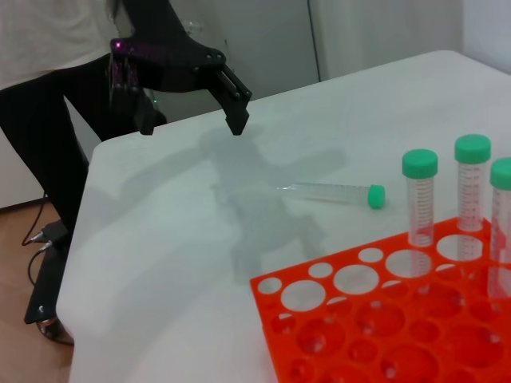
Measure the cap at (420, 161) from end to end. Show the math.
Physical size ≈ 2.0 cm
Edge pixels: (420, 149), (420, 179)
Size in pixels = 179 - 149 = 30 px
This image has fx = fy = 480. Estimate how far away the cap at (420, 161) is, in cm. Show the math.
Depth = focal length × physical size / size in pixels = 480 × 2.0 / 30 = 32.0 cm
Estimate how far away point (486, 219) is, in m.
0.352
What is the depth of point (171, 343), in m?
0.389
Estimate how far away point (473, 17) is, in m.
0.739
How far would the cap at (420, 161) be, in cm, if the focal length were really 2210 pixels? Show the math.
Depth = focal length × physical size / size in pixels = 2210 × 2.0 / 30 = 147.3 cm
